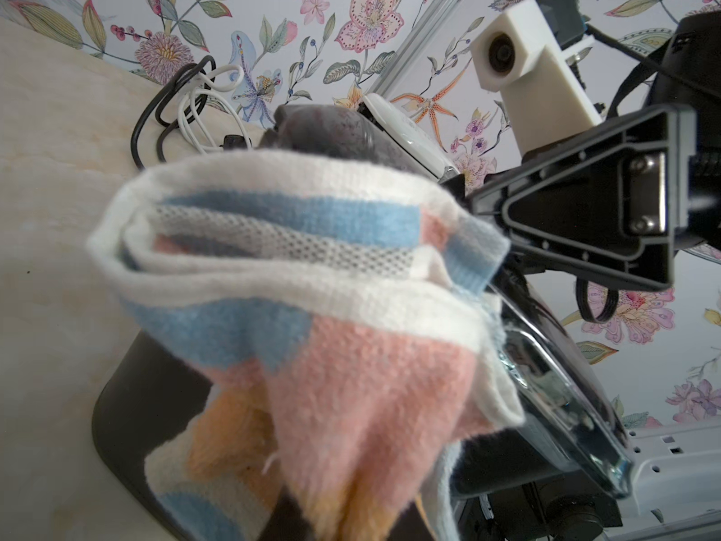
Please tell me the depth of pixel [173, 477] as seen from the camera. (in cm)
It's about 7.0 cm away.

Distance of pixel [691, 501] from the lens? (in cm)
Pixel [691, 501] sits about 30.6 cm away.

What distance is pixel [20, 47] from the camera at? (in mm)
Close to 327 mm.

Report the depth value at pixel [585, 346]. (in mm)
It's about 612 mm away.

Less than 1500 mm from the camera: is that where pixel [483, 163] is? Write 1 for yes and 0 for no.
1

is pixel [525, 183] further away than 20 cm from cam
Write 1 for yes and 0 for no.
0

